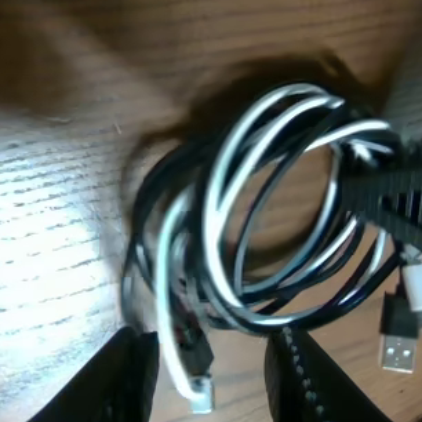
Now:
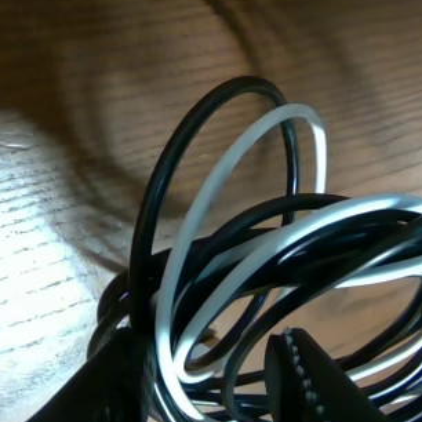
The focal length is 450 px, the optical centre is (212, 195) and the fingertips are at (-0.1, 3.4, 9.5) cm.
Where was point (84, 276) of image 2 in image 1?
[115, 256]
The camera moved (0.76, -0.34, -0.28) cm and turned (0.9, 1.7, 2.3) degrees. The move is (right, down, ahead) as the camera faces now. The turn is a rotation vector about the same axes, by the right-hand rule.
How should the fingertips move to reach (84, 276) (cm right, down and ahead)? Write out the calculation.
Same point in image 1: (115, 256)
Lens distortion: small
Without the rotation = (115, 256) rotated by (-0.9, -1.7, -2.3) degrees = (103, 268)
Parallax in x = 103 - 84 = 19 px
Pixels from centre = 103 - 212 = -109 px
Depth = (focal length * move right - pixels from centre * move ahead) / parallax = (450 * 0.76 - (-109) * (-0.28)) / 19 = (342 - 30.52) / 19 = 311.48 / 19 = 16.4 cm
Right of the camera = (x - centre x) * depth / focal length = (84 - 212) * 16.4 / 450 = -4.7 cm
Down from the camera = (y - centre y) * depth / focal length = (276 - 195) * 16.4 / 450 = 3.0 cm
From the fingertips = (right, down, depth) - fingertips = (-4.7, 3.0, 16.4) - (-0.1, 3.4, 9.5) = (-4.6, -0.4, 6.9) cm
Is that point where the fingertips would close? no
